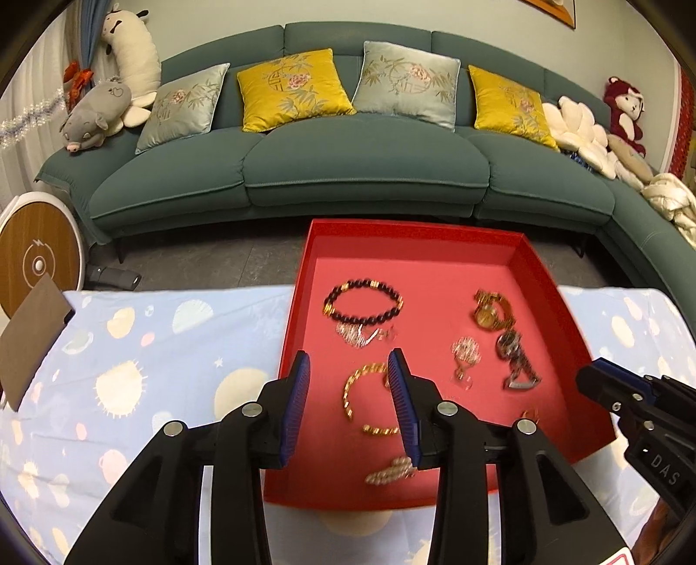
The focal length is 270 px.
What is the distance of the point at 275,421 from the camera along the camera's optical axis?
0.248 feet

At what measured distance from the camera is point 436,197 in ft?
2.29

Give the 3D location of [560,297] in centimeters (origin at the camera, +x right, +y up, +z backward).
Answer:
(19.7, -0.5, -19.5)

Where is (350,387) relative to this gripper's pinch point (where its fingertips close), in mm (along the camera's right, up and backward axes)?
(1, -37, -63)

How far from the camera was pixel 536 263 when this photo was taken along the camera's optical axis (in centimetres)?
23.5

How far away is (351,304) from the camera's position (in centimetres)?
25.0

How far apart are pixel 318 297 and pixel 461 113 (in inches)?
43.96

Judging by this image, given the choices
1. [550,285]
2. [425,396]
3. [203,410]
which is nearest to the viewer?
[425,396]

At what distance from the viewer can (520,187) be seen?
65.5 centimetres

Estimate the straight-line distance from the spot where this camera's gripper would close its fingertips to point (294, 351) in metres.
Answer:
0.07

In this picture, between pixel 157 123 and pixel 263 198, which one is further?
pixel 157 123

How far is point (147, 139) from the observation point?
0.78 meters

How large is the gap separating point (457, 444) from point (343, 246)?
9.41 inches

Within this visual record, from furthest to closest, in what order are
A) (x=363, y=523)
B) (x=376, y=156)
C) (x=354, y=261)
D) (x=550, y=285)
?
(x=376, y=156) → (x=354, y=261) → (x=550, y=285) → (x=363, y=523)

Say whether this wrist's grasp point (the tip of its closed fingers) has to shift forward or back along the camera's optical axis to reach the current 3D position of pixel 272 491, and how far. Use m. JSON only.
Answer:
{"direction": "back", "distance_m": 0.020}

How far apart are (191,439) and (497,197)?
2.847ft

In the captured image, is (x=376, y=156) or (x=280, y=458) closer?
(x=280, y=458)

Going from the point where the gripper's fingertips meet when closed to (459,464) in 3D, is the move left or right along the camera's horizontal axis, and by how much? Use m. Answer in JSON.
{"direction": "right", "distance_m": 0.028}

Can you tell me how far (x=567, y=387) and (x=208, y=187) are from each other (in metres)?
0.85

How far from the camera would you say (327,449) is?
160 millimetres

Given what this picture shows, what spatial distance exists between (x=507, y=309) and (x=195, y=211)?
2.669ft

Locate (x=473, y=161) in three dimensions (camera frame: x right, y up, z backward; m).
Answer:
(0.359, 0.379, -0.656)

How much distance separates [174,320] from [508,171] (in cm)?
87.1

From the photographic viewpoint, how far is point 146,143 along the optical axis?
0.78 m

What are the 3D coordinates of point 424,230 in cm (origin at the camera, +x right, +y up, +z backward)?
(7.6, 6.3, -26.4)

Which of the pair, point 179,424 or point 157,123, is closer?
point 179,424

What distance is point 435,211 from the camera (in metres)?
0.77
